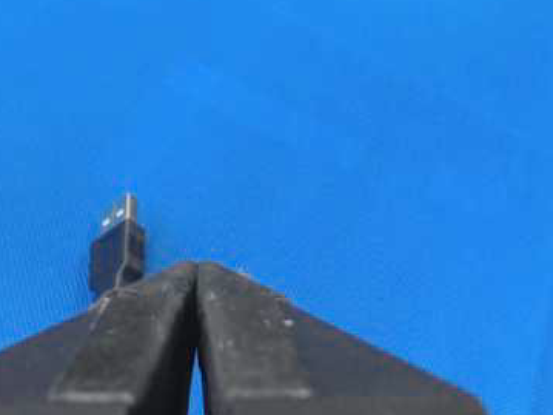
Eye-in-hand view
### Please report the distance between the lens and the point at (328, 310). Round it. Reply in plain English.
Along the camera's viewing axis, the point at (328, 310) is 12 inches out.

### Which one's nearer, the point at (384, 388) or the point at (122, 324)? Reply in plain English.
Of the point at (384, 388) and the point at (122, 324), the shallower in depth is the point at (384, 388).

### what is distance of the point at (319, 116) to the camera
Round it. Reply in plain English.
The point at (319, 116) has a depth from the camera of 14 inches.

